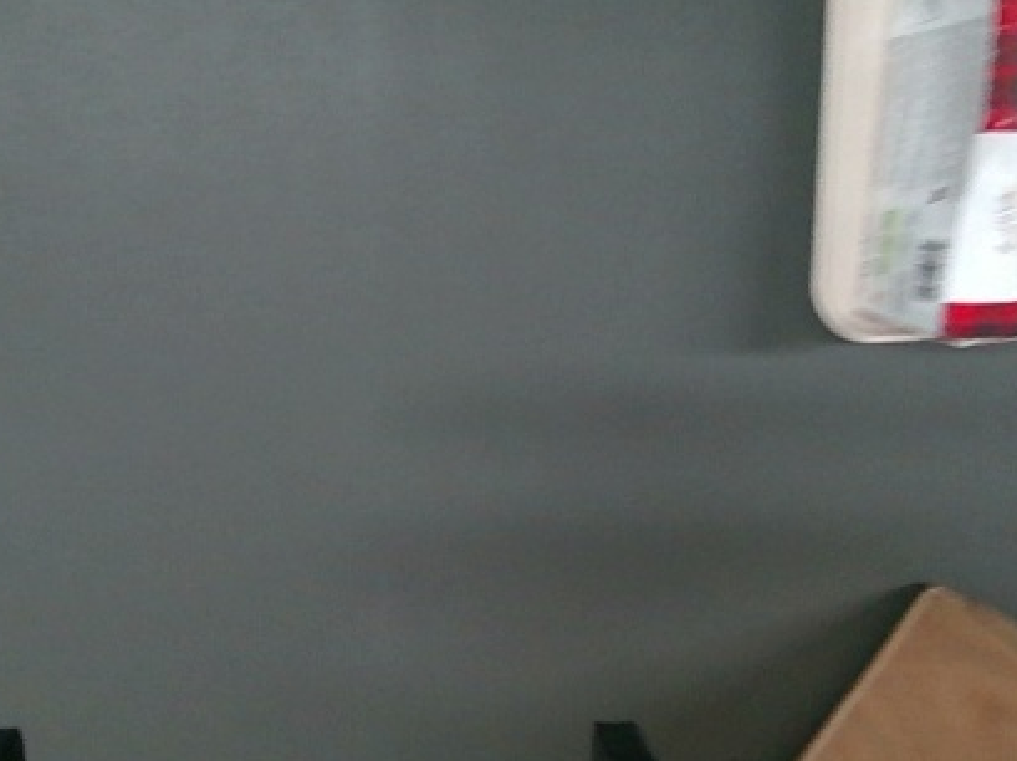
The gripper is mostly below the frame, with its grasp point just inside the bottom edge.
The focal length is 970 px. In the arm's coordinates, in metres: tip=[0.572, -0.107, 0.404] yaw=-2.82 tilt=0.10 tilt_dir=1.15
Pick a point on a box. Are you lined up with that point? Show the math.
Box: pixel (973, 93)
Where the gripper would land: (392, 353)
Offset right in the image ≈ 0.257 m
Offset up in the image ≈ 0.130 m
Image right, in the arm's axes = (cos(yaw), sin(yaw)) = (cos(-2.82), sin(-2.82)) = (-0.949, -0.316)
Image up, in the arm's axes = (-sin(yaw), cos(yaw)) = (0.316, -0.949)
Move = offset right × image right + offset up × image up = 0.257 × (-0.949, -0.316) + 0.130 × (0.316, -0.949) = (-0.203, -0.205) m
Goal = tip + move = (0.572, -0.107) + (-0.203, -0.205) = (0.369, -0.312) m
Length of the move = √((-0.203)² + (-0.205)²) = 0.289 m
Lined up (within 0.02 m)? 0.289 ≥ 0.02, so no
